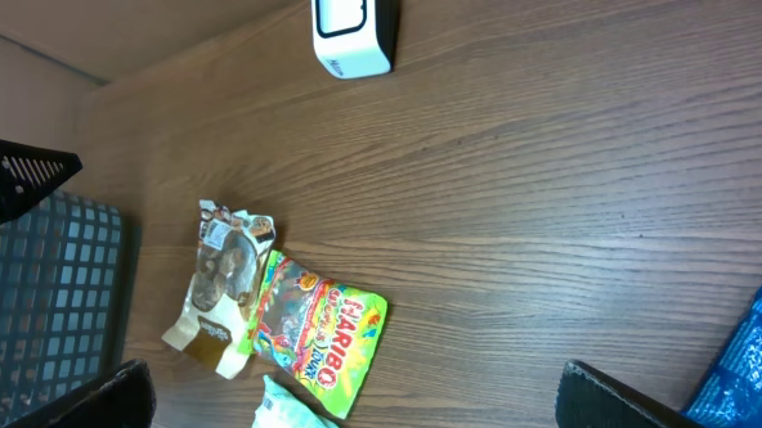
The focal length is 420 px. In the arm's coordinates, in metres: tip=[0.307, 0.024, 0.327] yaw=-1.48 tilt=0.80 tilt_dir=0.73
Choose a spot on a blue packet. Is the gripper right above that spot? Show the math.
Blue packet: pixel (726, 406)
Where the gripper would land: (546, 328)
Error right in the image ≈ 0.113 m
Error up in the image ≈ -0.047 m
Image right, in the arm's axes = (cos(yaw), sin(yaw)) = (cos(-1.48), sin(-1.48)) = (0.091, -0.996)
Image up, in the arm's axes = (-sin(yaw), cos(yaw)) = (0.996, 0.091)
Move = error right · image right + error up · image up = 0.113 · (0.091, -0.996) + (-0.047) · (0.996, 0.091) = (-0.037, -0.117) m
New position = tip + move = (0.307, 0.024) + (-0.037, -0.117) = (0.270, -0.093) m
Distance to move = √((-0.037)² + (-0.117)²) = 0.123 m
Lined up (within 0.02 m)? 0.123 ≥ 0.02, so no
